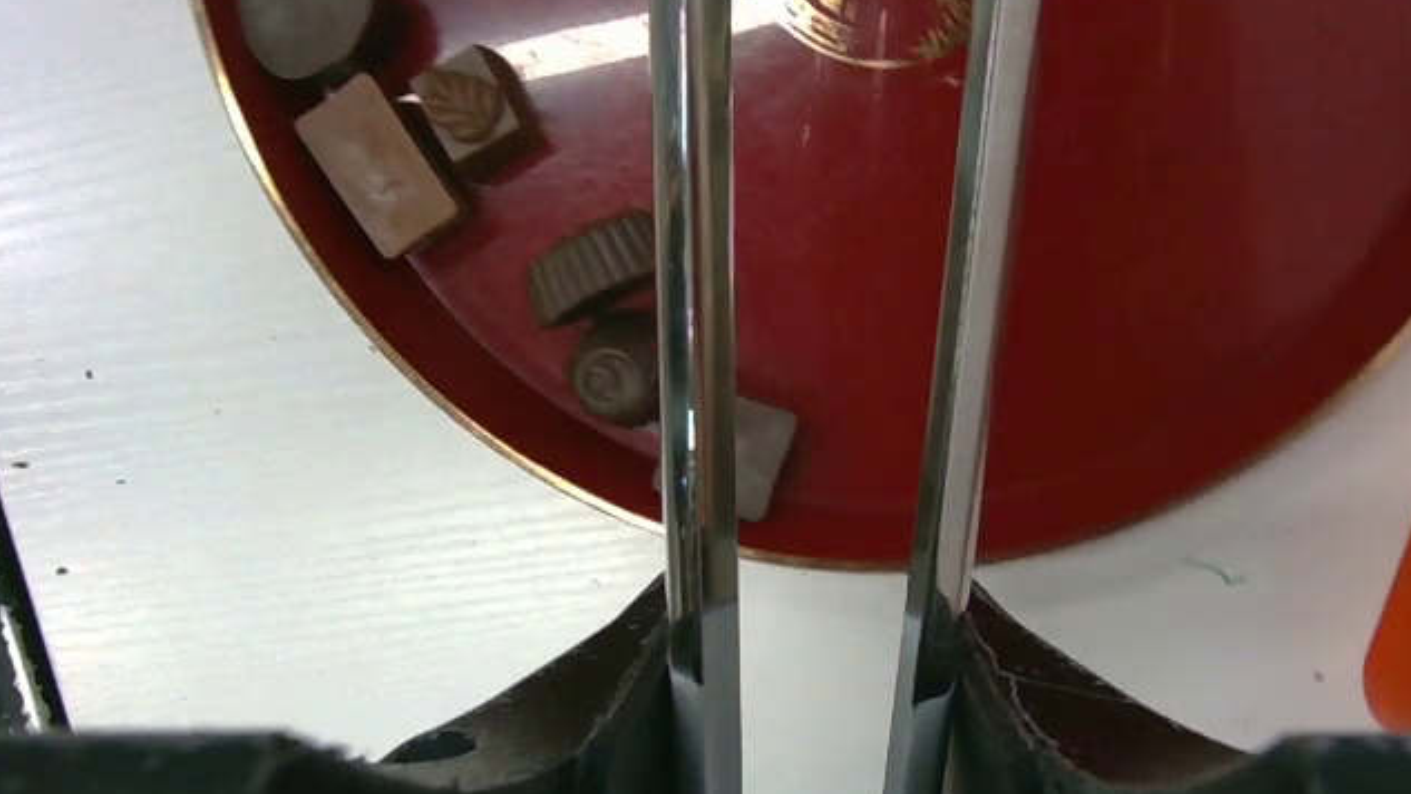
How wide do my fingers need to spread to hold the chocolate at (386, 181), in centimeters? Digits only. 2.1
